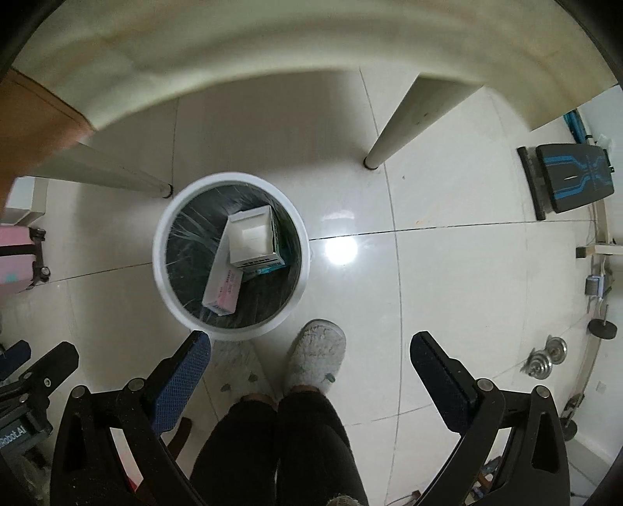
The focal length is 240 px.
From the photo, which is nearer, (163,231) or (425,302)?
(163,231)

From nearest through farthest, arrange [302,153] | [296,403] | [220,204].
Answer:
[220,204]
[296,403]
[302,153]

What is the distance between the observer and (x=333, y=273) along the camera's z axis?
1.912 feet

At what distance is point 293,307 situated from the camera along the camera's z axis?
0.31 meters

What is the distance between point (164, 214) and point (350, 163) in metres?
0.44

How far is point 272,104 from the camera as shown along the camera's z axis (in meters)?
0.54

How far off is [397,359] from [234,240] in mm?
538

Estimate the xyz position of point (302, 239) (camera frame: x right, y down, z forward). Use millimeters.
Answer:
(-9, -32, 305)

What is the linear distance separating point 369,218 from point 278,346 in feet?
1.30

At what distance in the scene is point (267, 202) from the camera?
13.94 inches

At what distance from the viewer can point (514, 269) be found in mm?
610

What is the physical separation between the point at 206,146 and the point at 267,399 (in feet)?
2.23

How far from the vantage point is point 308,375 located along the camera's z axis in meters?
0.54

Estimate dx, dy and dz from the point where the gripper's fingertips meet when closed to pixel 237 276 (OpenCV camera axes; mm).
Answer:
(-121, -16, 257)

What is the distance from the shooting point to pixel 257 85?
0.53 meters

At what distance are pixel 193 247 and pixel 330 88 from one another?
1.805 feet

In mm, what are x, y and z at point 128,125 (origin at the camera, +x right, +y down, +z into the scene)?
(-604, -467, 527)

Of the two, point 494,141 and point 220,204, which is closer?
point 220,204

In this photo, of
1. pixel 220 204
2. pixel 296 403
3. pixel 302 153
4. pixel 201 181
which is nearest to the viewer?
pixel 201 181

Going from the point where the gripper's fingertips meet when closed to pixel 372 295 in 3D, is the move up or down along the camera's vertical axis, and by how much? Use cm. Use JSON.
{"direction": "down", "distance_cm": 4.1}

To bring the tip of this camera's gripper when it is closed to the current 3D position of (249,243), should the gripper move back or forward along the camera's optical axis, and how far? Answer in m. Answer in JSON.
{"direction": "forward", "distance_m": 0.231}

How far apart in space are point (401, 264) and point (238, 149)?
51.3 cm

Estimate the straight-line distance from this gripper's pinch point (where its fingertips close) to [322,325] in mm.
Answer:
459

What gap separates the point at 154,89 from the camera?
0.52 meters

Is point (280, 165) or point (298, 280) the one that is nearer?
point (298, 280)

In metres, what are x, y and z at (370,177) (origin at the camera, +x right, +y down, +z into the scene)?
(0.155, -0.220, 0.564)

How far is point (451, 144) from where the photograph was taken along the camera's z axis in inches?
22.18
